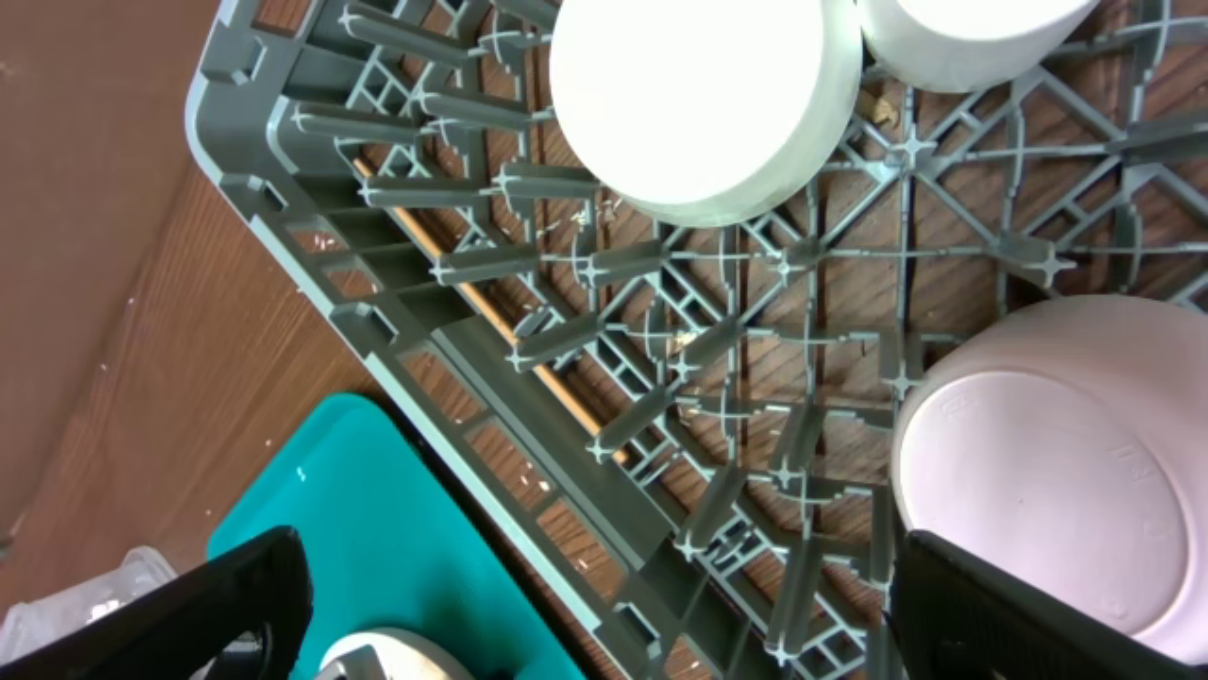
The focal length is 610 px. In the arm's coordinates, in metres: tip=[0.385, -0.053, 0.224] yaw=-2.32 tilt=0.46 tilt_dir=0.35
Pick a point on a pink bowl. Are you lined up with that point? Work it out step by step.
Pink bowl: at (1050, 469)
Spot straight below the gripper: (790, 317)
Gap right in the image ≈ 0.088 m
Gap up in the image ≈ -0.021 m
Image right, in the arm's axes = (cos(yaw), sin(yaw)) = (cos(-2.32), sin(-2.32)) = (-0.681, -0.732)
Image up, in the arm's axes = (-sin(yaw), cos(yaw)) = (0.732, -0.681)
Move = gap right × image right + gap up × image up = 0.088 × (-0.681, -0.732) + (-0.021) × (0.732, -0.681) = (-0.075, -0.050) m
Target = tip + move = (0.385, -0.053) + (-0.075, -0.050) = (0.310, -0.103) m
Distance to move = √((-0.075)² + (-0.050)²) = 0.090 m
Lined up (within 0.02 m)? 0.090 ≥ 0.02, so no
